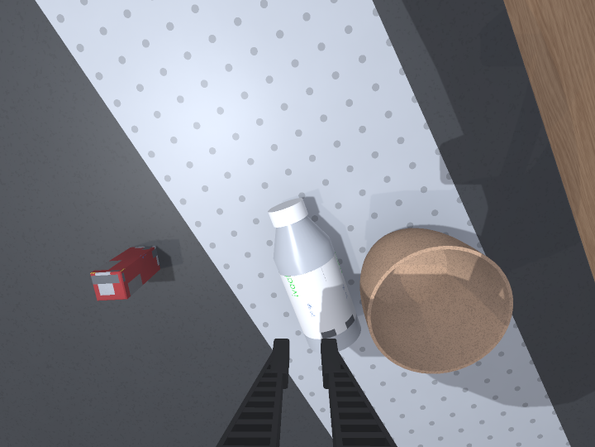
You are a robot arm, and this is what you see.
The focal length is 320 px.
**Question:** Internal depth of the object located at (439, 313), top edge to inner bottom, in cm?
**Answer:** approx. 7 centimetres

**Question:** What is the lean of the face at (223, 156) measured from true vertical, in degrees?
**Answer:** approx. 90 degrees

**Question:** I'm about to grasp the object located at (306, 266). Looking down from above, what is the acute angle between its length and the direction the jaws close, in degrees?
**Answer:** approx. 71 degrees

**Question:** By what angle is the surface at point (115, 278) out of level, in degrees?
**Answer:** approx. 0 degrees

